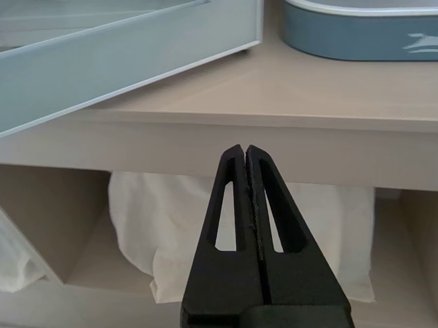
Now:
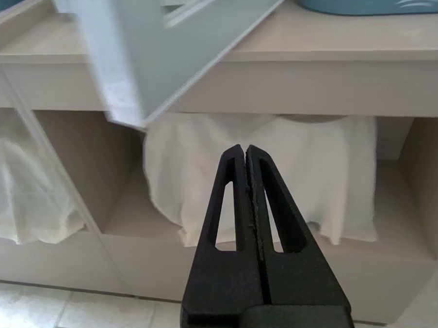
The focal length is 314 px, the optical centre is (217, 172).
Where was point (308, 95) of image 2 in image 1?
[291, 163]
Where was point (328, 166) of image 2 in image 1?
[319, 224]
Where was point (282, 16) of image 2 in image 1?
[260, 56]
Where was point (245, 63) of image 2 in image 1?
[209, 125]
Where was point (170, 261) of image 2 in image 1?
[143, 312]
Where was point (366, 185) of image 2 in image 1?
[364, 240]
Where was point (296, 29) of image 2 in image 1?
[277, 78]
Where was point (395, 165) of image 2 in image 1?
[396, 206]
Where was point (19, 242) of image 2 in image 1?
out of view
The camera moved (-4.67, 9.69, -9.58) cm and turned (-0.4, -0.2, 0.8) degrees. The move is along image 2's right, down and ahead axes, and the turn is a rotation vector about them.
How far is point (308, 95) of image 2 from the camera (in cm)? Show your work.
In image 1: (291, 163)
Lens distortion: small
Without the rotation = (291, 163) rotated by (0.4, 0.2, -0.8) degrees = (292, 160)
Disparity in y = 160 − 95 = 65 px
Pixels from centre = 160 − 172 = -12 px
Depth = (focal length × move down − pixels from centre × move ahead) ÷ disparity = (314 × 9.69 − (-12) × (-9.58)) ÷ 65 = (3042.66 − 114.96) ÷ 65 = 2927.7 ÷ 65 = 45.0 cm
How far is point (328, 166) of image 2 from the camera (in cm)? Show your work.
In image 1: (319, 224)
Lens distortion: small
Without the rotation = (319, 224) rotated by (0.4, 0.2, -0.8) degrees = (321, 220)
Disparity in y = 220 − 166 = 54 px
Pixels from centre = 220 − 172 = 48 px
Depth = (focal length × move down − pixels from centre × move ahead) ÷ disparity = (314 × 9.69 − 48 × (-9.58)) ÷ 54 = (3042.66 − (-459.84)) ÷ 54 = 3502.5 ÷ 54 = 64.9 cm
